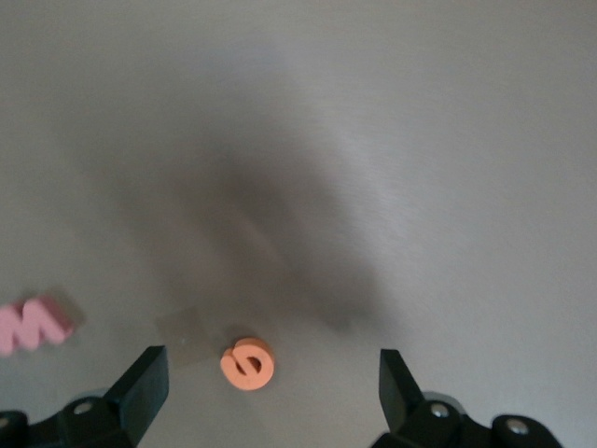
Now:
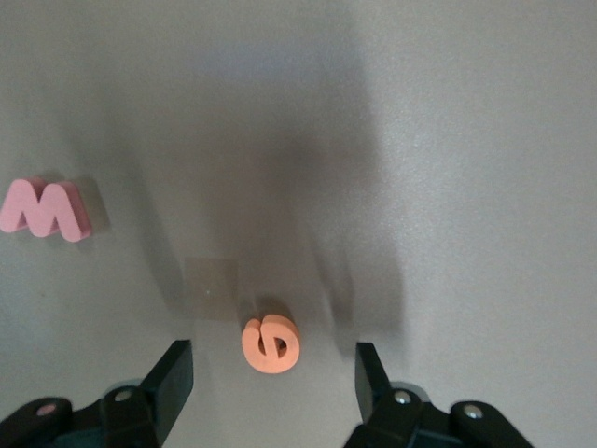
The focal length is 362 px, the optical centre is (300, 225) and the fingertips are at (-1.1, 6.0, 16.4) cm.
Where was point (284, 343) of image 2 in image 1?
[257, 359]
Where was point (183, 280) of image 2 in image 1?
[158, 339]
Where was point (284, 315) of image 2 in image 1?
[249, 336]
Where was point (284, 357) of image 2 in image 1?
[261, 371]
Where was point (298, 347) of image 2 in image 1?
[270, 359]
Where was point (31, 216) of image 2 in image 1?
[21, 332]
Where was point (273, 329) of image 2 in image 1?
[243, 351]
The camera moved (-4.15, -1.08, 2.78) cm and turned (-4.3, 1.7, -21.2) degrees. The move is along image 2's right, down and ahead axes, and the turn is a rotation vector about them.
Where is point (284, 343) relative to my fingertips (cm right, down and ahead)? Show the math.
Same point in image 1: (257, 359)
Lens distortion: small
With the camera's turn undone = (257, 359) rotated by (4.3, -1.7, 21.2) degrees = (207, 304)
Disparity in x = 207 − 284 = -77 px
Pixels from centre = 207 − 300 = -93 px
Depth = (focal length × move right − pixels from centre × move ahead) / disparity = (362 × (-4.15) − (-93) × 2.78) / (-77) = (-1502.3 − (-258.54)) / (-77) = -1243.76 / (-77) = 16.2 cm
Right of the camera = (x − centre x) × depth / focal length = (284 − 300) × 16.2 / 362 = -0.7 cm
Down from the camera = (y − centre y) × depth / focal length = (343 − 225) × 16.2 / 362 = 5.3 cm
Offset = (right, down, depth) − fingertips = (-0.7, 5.3, 16.2) − (-1.1, 6.0, 16.4) = (0.4, -0.7, -0.2) cm
Would the fingertips close on that exact spot? yes
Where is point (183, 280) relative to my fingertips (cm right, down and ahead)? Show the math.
Same point in image 1: (158, 339)
Lens distortion: small
With the camera's turn undone = (158, 339) rotated by (4.3, -1.7, 21.2) degrees = (121, 251)
Disparity in x = 121 − 183 = -62 px
Pixels from centre = 121 − 300 = -179 px
Depth = (focal length × move right − pixels from centre × move ahead) / disparity = (362 × (-4.15) − (-179) × 2.78) / (-62) = (-1502.3 − (-497.62)) / (-62) = -1004.68 / (-62) = 16.2 cm
Right of the camera = (x − centre x) × depth / focal length = (183 − 300) × 16.2 / 362 = -5.2 cm
Down from the camera = (y − centre y) × depth / focal length = (280 − 225) × 16.2 / 362 = 2.5 cm
Offset = (right, down, depth) − fingertips = (-5.2, 2.5, 16.2) − (-1.1, 6.0, 16.4) = (-4.1, -3.5, -0.2) cm
Would the fingertips close on that exact spot? no
